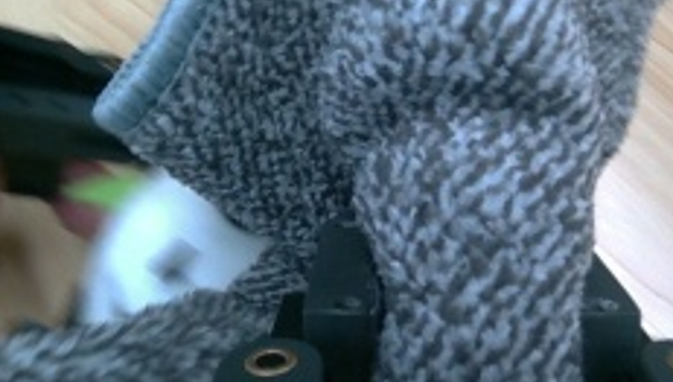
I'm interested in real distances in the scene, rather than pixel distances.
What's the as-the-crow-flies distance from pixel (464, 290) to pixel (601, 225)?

16.1cm.

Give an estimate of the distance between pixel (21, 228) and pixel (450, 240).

25.6cm.

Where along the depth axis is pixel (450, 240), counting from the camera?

6.9cm.

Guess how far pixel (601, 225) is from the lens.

20.9cm.

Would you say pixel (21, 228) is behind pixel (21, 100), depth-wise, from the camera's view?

Yep.

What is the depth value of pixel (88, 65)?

19.8cm.

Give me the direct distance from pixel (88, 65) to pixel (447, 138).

15.5cm.

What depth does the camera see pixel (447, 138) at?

7.2cm.

